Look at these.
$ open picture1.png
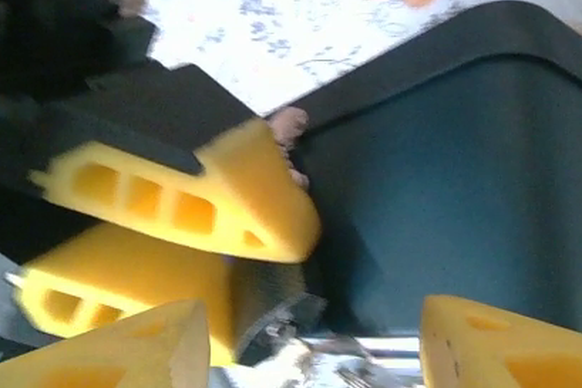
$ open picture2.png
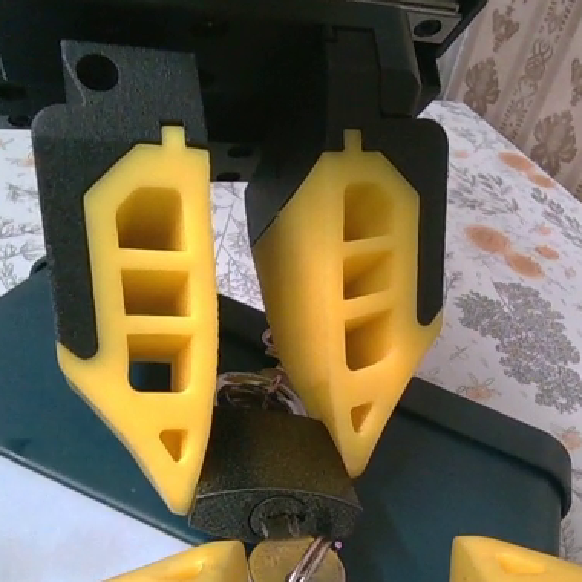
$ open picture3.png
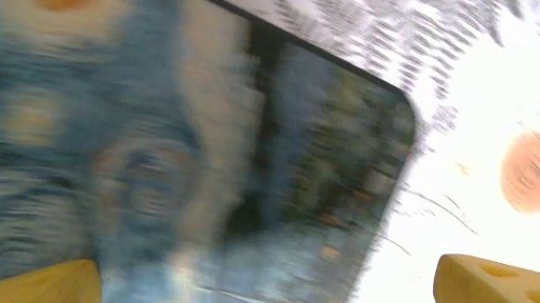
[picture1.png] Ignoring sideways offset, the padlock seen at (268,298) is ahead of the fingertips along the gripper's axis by 4 centimetres.
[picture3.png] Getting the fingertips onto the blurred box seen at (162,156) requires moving 3 centimetres left, 2 centimetres up and 2 centimetres forward.
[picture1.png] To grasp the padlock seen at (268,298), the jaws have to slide left.
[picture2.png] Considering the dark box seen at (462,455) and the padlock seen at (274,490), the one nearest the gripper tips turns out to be the padlock.
